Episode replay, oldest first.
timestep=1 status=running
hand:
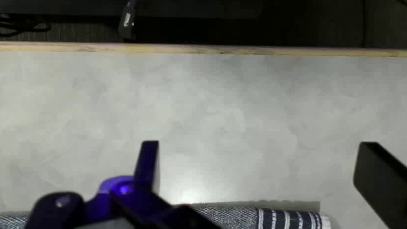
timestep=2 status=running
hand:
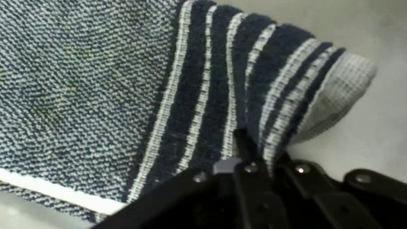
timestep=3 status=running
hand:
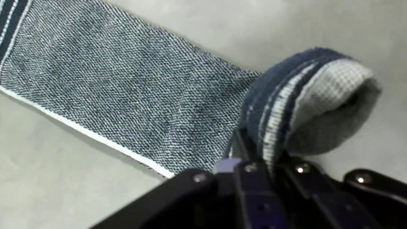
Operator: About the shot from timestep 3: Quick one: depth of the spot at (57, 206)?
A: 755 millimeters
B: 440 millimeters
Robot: B
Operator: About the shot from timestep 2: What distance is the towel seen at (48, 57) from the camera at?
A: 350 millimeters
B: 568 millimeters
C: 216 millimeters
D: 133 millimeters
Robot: C
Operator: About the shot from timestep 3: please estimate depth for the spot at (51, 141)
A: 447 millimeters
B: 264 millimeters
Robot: A
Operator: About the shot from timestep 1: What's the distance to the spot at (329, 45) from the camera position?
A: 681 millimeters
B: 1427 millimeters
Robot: B
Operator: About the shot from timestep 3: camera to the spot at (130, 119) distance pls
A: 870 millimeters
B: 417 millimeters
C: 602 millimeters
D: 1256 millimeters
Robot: B
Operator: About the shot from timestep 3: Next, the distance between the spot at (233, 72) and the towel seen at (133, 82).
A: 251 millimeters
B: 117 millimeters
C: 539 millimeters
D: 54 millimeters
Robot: B
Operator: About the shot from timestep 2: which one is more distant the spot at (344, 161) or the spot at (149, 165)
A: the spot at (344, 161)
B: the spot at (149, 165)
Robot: A
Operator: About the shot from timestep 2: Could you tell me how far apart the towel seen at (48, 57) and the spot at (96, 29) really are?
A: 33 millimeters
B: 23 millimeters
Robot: A
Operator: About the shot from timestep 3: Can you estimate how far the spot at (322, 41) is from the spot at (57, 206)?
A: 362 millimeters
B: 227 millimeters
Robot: A
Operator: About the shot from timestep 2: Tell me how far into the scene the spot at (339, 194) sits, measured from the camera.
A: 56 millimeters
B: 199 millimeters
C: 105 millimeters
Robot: C
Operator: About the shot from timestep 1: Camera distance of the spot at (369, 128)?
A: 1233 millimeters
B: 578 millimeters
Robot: B
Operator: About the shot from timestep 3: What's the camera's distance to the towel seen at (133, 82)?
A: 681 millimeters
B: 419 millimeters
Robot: B
